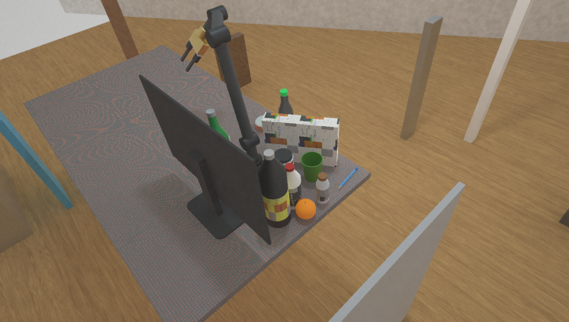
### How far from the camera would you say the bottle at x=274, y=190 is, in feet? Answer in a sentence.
The depth of the bottle at x=274, y=190 is 3.3 ft.

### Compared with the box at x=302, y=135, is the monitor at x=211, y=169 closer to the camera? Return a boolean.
true

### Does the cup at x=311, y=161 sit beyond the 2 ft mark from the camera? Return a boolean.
true

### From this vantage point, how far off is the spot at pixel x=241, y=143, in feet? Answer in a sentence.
Relative to the camera, the spot at pixel x=241, y=143 sits at a depth of 4.2 ft.

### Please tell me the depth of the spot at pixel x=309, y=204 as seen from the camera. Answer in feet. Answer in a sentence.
From the viewpoint of this photo, the spot at pixel x=309, y=204 is 3.7 ft away.

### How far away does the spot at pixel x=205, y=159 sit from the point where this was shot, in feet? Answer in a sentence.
The camera sees the spot at pixel x=205, y=159 at a depth of 3.4 ft.

